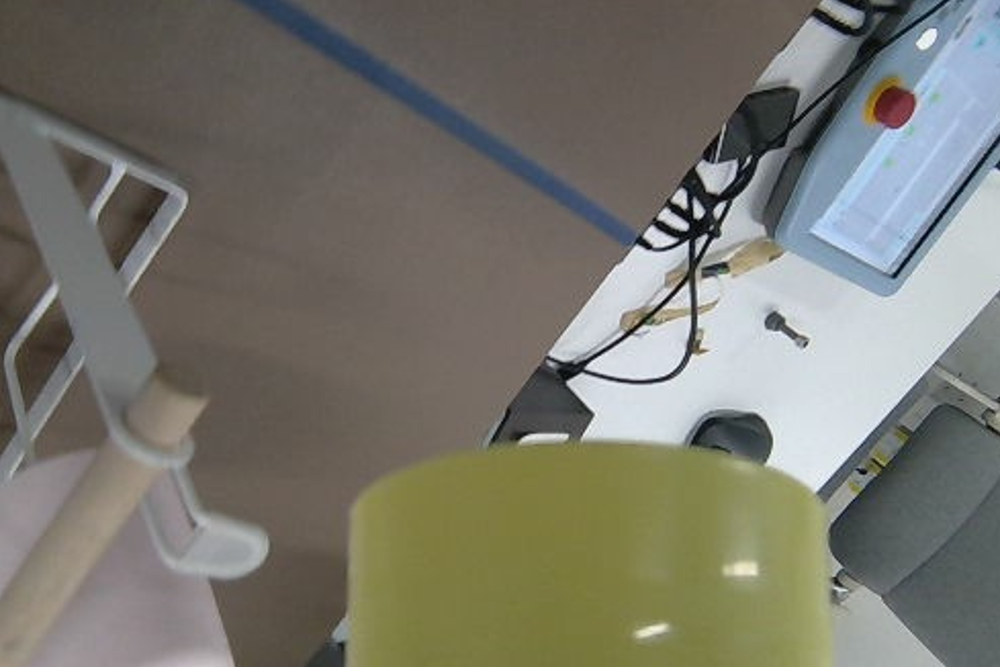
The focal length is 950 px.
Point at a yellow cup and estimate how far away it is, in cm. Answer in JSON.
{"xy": [592, 623], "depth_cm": 11.2}
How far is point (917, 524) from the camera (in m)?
1.922
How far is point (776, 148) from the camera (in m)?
0.693
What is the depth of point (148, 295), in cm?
38.5
